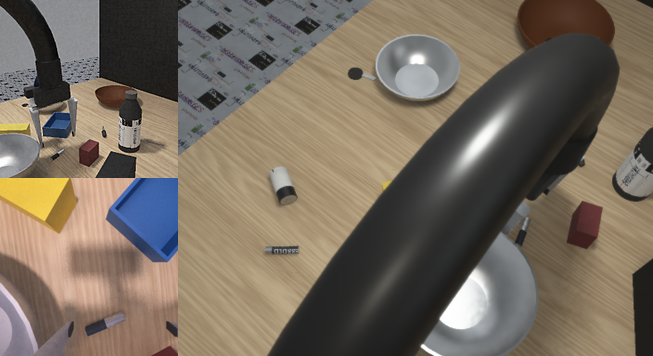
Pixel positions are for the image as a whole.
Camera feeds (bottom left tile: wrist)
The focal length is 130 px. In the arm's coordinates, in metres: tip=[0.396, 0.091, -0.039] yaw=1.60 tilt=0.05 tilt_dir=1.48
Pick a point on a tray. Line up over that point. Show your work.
Tray: pixel (162, 212)
Going straight down, the gripper lands at: (113, 310)
Offset right in the picture ~ 0.055 m
Offset up in the picture ~ 0.110 m
Picture right, in the arm's axes = (cos(yaw), sin(yaw)) = (cos(1.60), sin(1.60)) = (-0.029, 1.000)
Picture up, in the arm's axes = (-sin(yaw), cos(yaw)) = (-1.000, -0.029)
Move = offset right * picture right + offset up * picture up = 0.055 * (-0.029, 1.000) + 0.110 * (-1.000, -0.029) = (-0.112, 0.052) m
Goal = tip + move = (0.396, 0.091) + (-0.112, 0.052) = (0.284, 0.143) m
Length of the move = sqrt((-0.112)**2 + 0.052**2) = 0.123 m
Already lined up (within 0.02 m)? 0.123 >= 0.02, so no
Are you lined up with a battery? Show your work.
Battery: pixel (104, 323)
Going straight down, the gripper lands at: (113, 310)
Offset right in the picture ~ -0.010 m
Offset up in the picture ~ -0.011 m
Picture right, in the arm's axes = (cos(yaw), sin(yaw)) = (cos(1.60), sin(1.60)) = (-0.029, 1.000)
Picture up, in the arm's axes = (-sin(yaw), cos(yaw)) = (-1.000, -0.029)
Move = offset right * picture right + offset up * picture up = -0.010 * (-0.029, 1.000) + (-0.011) * (-1.000, -0.029) = (0.011, -0.010) m
Goal = tip + move = (0.396, 0.091) + (0.011, -0.010) = (0.407, 0.081) m
Length of the move = sqrt(0.011**2 + (-0.010)**2) = 0.015 m
Lined up (within 0.02 m)? 0.015 < 0.02, so yes
